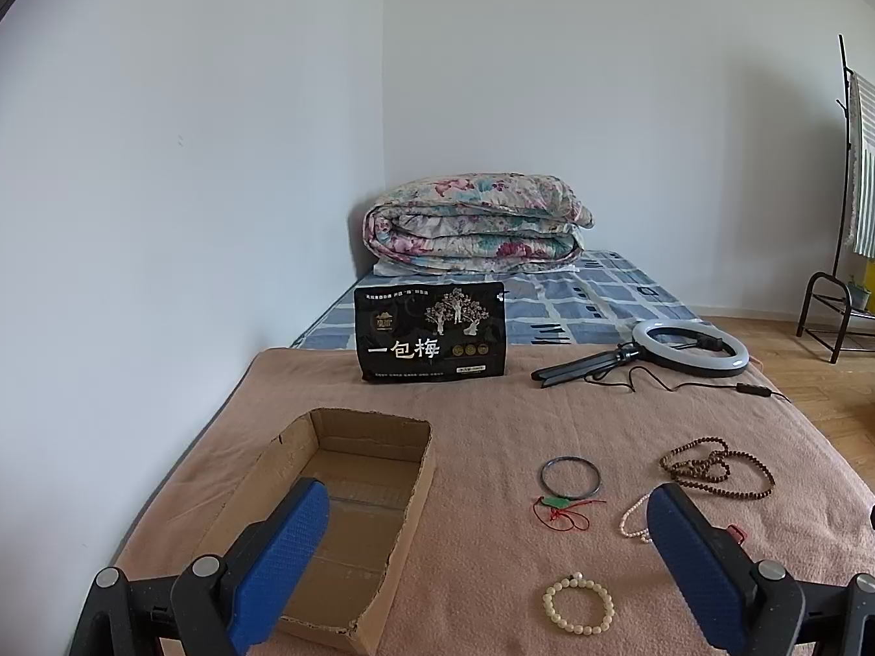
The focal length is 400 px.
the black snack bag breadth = 148 mm
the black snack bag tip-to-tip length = 230 mm
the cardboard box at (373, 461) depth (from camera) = 448 mm
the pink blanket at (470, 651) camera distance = 254 mm
